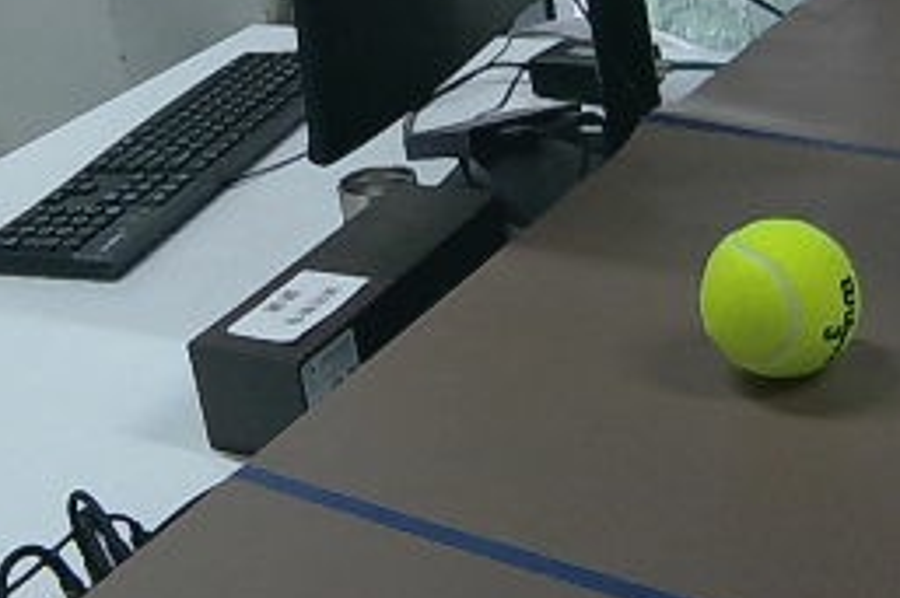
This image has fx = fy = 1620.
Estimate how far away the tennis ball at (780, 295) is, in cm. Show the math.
Physical size ≈ 6.7 cm
Edges: (780, 218), (780, 375)
Apparent size = 375 - 218 = 157 px
Depth = focal length * physical size / apparent size = 1620 * 6.7 / 157 = 69.1 cm
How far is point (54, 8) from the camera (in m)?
2.347
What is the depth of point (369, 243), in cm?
101.0
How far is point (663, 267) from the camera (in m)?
0.825
